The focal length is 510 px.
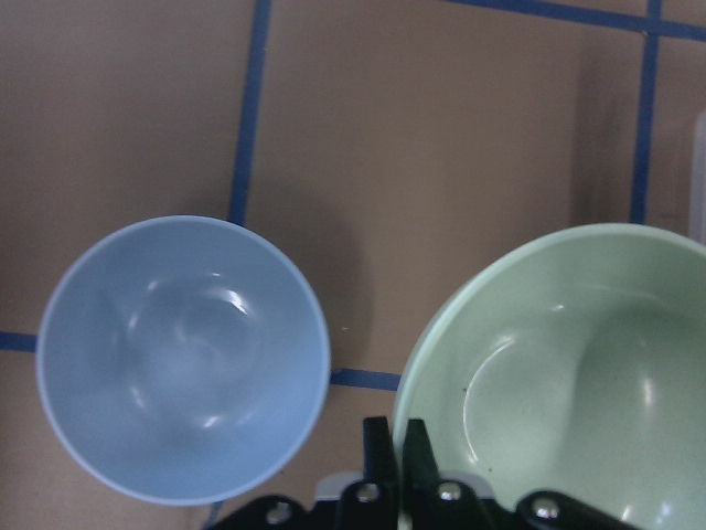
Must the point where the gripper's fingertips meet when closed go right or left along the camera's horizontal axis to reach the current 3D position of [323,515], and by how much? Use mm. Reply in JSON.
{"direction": "left", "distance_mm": 19}

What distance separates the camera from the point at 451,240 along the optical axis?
307mm

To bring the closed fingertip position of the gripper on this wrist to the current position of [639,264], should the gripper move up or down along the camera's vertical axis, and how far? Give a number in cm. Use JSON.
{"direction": "up", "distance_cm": 5.8}

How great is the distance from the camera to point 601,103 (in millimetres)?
317

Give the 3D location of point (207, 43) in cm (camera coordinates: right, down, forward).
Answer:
(-8.7, -13.0, 30.2)

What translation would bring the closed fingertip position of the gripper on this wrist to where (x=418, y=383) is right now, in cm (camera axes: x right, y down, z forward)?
(0.9, -1.9, 0.6)

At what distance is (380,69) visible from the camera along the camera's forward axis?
308mm

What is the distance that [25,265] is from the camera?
0.292m

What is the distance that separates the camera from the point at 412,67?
0.310 m

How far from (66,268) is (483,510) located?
272mm

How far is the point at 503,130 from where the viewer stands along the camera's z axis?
0.312 meters

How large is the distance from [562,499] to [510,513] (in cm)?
1.2

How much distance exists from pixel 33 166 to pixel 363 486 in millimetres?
279

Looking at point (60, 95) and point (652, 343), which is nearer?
point (652, 343)

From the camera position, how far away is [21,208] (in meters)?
0.292

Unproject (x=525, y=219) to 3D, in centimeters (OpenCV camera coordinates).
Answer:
(10.3, -2.8, 31.1)

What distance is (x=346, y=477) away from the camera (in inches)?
4.90

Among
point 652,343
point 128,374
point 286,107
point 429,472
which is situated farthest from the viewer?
point 286,107

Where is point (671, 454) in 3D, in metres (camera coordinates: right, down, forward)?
(0.112, 0.067, 0.181)

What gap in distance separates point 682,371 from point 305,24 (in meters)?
0.264

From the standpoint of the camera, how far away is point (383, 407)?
30.1 cm

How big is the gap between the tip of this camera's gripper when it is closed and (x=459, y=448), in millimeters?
39

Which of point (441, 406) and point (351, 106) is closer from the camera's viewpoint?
point (441, 406)

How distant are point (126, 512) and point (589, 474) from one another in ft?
0.813

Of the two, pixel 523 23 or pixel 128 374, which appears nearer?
pixel 128 374

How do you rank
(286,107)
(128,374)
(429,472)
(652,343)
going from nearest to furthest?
1. (429,472)
2. (652,343)
3. (128,374)
4. (286,107)

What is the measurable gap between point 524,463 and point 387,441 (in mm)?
76
